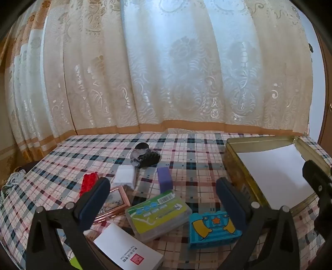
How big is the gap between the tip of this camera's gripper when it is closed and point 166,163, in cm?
15.0

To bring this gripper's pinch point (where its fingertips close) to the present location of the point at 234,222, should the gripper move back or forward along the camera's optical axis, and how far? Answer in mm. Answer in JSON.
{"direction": "back", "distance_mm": 68}

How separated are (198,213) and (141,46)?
1.349 ft

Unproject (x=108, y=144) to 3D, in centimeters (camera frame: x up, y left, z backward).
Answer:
(-0.7, 17.1, -37.9)

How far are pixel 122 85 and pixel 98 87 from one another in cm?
10.5

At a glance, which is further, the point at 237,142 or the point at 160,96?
the point at 160,96

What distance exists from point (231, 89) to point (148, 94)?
0.248 m

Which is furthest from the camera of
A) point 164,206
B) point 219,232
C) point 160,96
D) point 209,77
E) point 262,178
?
point 160,96

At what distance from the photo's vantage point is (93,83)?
1.192 ft

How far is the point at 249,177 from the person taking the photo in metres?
0.147

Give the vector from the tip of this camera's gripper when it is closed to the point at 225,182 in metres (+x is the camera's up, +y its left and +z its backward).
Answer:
(0.003, -0.049, 0.043)

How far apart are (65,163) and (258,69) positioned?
0.633 meters

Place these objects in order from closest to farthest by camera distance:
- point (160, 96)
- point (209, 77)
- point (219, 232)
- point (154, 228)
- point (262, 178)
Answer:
point (219, 232)
point (154, 228)
point (262, 178)
point (209, 77)
point (160, 96)

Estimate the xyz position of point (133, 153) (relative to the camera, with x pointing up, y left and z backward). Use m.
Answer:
(-0.023, 0.057, -0.241)

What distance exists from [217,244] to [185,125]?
35.3cm

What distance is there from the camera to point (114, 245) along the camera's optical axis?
0.100 m

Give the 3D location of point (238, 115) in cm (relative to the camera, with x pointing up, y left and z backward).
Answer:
(8.5, -24.3, -34.7)

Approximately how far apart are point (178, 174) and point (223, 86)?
280 millimetres

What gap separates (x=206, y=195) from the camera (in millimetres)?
189

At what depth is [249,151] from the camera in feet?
0.849

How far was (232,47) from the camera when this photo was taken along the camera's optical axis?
242 mm

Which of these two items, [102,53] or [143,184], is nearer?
[143,184]

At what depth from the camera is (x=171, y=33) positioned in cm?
27.5

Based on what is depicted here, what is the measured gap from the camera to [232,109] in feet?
1.128

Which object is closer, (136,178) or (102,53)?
(136,178)

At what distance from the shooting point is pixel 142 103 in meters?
0.372

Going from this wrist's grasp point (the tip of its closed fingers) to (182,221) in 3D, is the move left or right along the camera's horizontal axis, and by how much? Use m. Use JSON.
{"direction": "right", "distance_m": 0.025}
